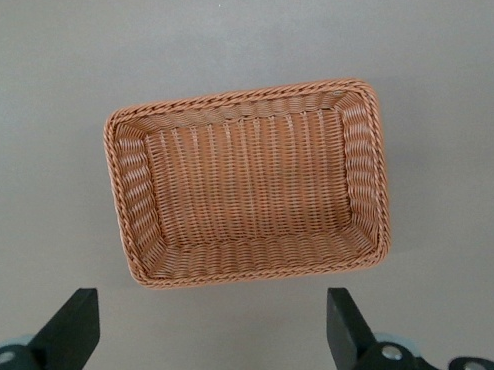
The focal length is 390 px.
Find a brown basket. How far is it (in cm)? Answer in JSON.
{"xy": [258, 183], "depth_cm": 54.3}
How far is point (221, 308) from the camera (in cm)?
57.7
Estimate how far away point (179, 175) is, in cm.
54.6
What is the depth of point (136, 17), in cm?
52.3
